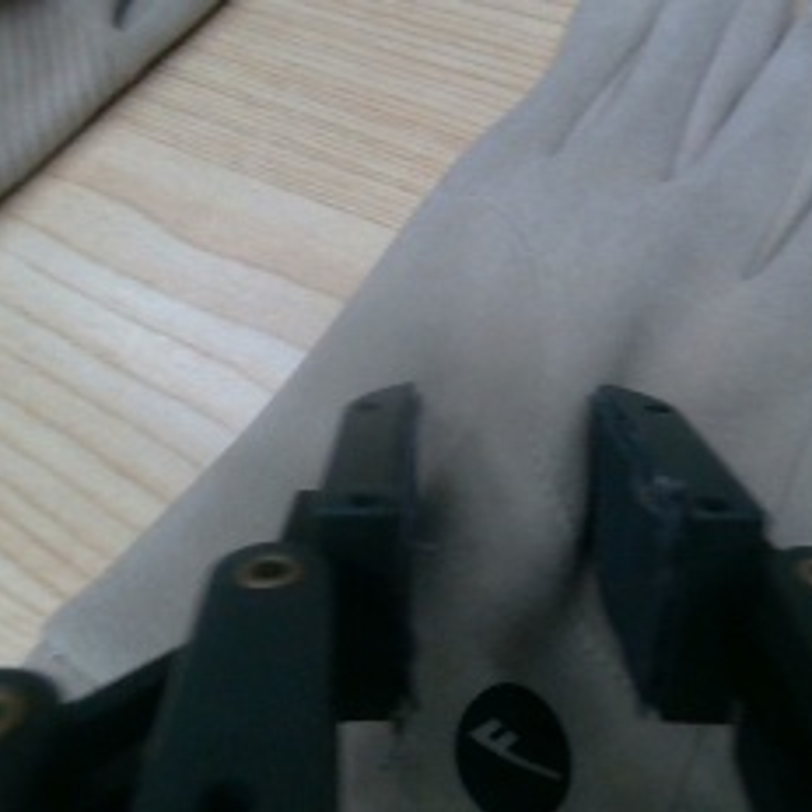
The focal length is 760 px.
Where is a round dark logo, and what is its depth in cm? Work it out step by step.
Location: (509, 733)
Opposite edges: (456, 752), (568, 752)
Size in the image = 568 - 456 = 112 px
True size: about 1.2 cm
Distance = focal length * true size / size in the image = 760 * 1.2 / 112 = 8.1 cm
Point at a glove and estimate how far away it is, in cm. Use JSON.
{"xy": [684, 239], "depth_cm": 12.0}
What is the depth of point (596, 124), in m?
0.143
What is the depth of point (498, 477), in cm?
9.8
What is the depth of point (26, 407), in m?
0.126
